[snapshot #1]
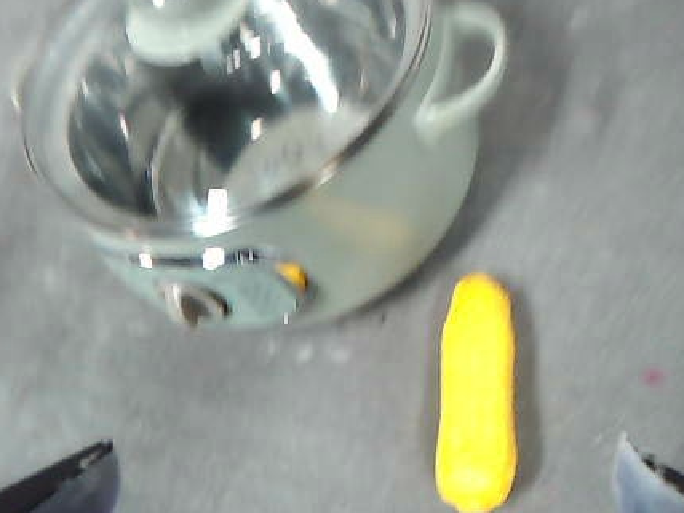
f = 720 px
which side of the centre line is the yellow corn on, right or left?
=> right
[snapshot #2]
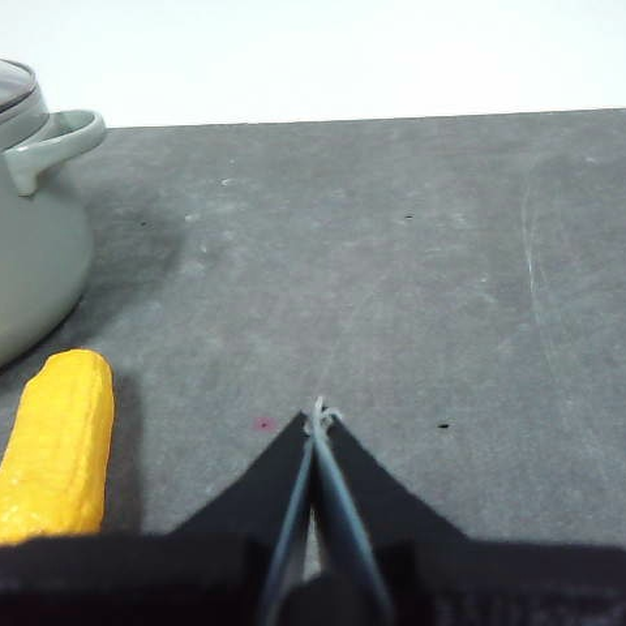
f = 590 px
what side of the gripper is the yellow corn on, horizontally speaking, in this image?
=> left
